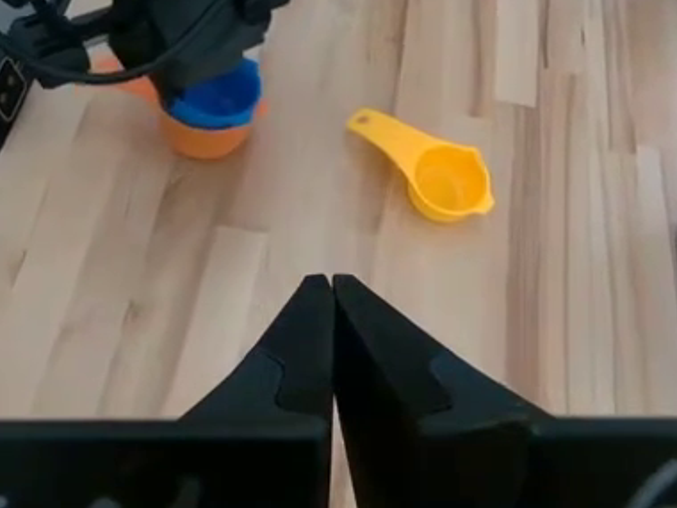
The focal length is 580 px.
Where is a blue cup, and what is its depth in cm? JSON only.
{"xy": [216, 106], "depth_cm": 46.1}
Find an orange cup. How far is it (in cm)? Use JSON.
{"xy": [200, 143], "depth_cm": 47.6}
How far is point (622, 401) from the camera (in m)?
0.444
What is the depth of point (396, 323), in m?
0.083
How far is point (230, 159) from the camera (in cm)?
51.2
